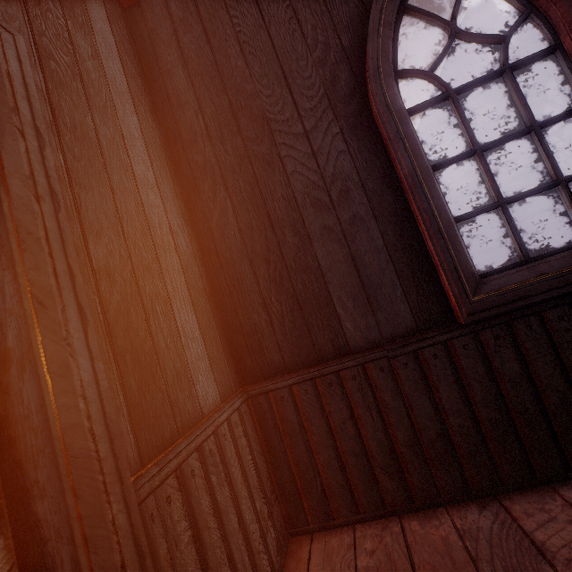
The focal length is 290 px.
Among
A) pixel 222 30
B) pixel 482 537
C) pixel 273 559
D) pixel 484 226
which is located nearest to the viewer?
pixel 482 537

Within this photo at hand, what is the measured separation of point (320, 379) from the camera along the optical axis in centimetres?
165

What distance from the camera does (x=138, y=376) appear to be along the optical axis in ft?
3.35

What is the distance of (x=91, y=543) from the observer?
2.08 feet

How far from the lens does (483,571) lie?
43.9 inches

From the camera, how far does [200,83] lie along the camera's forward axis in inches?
77.7

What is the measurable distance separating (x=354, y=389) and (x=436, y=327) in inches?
22.4

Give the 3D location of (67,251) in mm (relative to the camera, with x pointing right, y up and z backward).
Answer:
(-621, 98, -813)

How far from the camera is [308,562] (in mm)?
1425

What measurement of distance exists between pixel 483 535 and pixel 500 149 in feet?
17.1

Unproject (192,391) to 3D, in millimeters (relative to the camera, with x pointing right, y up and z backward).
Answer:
(-422, -479, -1293)

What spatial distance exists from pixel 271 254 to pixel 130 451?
1.22 m

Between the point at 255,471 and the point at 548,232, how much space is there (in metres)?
5.10

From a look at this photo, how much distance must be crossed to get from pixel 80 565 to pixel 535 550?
158 centimetres

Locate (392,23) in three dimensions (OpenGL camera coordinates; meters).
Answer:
(0.63, 1.55, -1.69)

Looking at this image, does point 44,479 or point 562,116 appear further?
point 562,116

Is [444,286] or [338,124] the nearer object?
[444,286]

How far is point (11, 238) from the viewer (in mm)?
728

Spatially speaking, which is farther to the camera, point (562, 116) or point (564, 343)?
point (562, 116)

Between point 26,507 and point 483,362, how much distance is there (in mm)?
1846

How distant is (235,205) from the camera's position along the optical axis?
187 cm

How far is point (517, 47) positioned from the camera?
3586 millimetres

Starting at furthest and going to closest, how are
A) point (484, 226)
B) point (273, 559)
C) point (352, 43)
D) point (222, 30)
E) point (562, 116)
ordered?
point (484, 226)
point (222, 30)
point (352, 43)
point (562, 116)
point (273, 559)
